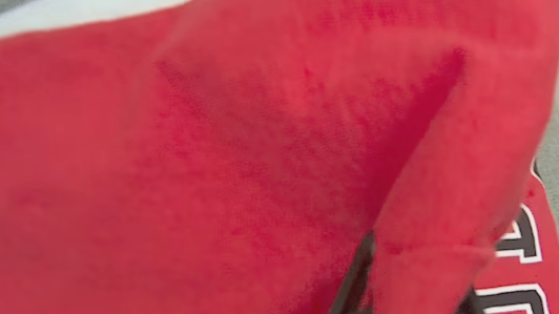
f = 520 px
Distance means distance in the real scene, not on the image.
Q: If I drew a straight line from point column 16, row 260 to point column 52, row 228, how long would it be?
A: 1.4cm
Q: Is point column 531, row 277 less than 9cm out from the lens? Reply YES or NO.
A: NO
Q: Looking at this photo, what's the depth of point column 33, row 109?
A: 18.5cm
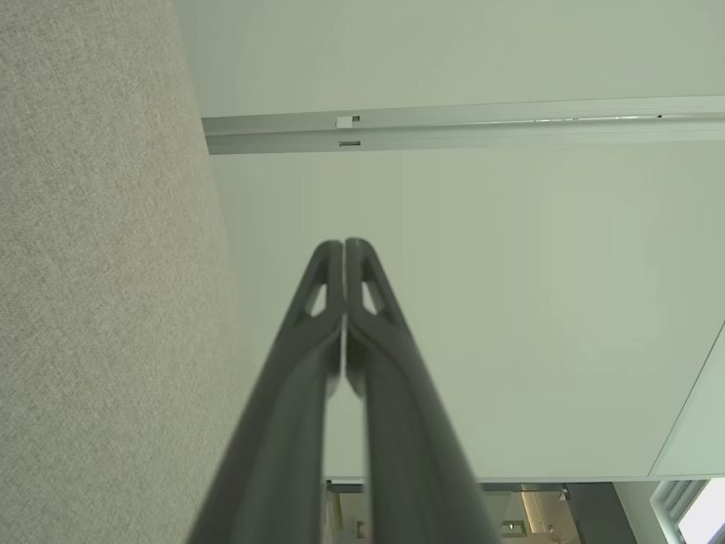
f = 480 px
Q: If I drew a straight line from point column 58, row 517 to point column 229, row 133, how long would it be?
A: 62.8cm
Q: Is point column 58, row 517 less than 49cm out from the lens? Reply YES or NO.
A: YES
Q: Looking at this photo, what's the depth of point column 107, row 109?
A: 23.9cm
